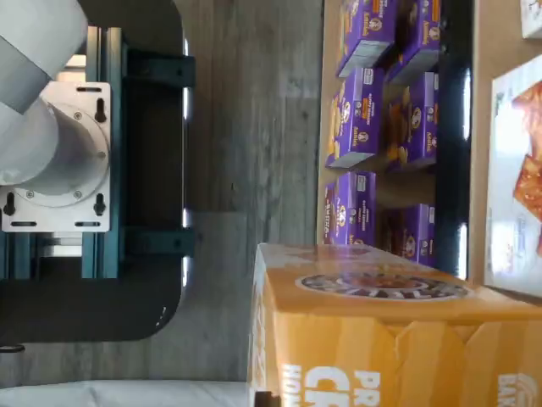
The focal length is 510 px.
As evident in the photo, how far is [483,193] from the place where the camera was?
1.162 ft

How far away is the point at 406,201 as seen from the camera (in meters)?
1.02

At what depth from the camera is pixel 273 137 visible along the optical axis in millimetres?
1091

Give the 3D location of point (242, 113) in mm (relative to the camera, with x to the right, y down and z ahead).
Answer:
(-76, -212, 1088)

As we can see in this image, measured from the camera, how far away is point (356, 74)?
2.710ft

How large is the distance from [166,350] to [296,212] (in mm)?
391

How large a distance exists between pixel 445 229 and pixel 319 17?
2.756 ft

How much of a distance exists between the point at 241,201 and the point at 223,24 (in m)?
0.38

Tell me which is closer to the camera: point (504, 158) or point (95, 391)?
point (504, 158)

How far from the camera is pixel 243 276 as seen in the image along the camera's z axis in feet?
3.51

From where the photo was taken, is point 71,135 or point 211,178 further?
point 211,178

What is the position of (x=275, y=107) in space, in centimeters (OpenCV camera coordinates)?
(-0.6, -22.6, 109.5)

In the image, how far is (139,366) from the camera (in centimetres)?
104.0

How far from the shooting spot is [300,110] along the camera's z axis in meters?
1.10

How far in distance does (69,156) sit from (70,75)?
184mm

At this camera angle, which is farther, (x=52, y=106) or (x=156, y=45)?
(x=156, y=45)

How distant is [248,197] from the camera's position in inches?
42.50

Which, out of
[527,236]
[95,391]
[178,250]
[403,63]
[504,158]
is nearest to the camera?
[527,236]

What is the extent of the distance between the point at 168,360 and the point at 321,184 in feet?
1.55

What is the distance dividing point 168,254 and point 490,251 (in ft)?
1.53

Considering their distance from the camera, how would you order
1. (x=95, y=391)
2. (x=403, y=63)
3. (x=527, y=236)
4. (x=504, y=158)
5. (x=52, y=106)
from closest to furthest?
(x=527, y=236) → (x=504, y=158) → (x=52, y=106) → (x=403, y=63) → (x=95, y=391)

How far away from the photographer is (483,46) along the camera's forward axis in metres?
0.36

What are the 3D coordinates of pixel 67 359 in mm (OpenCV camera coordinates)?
(-423, 294, 1031)
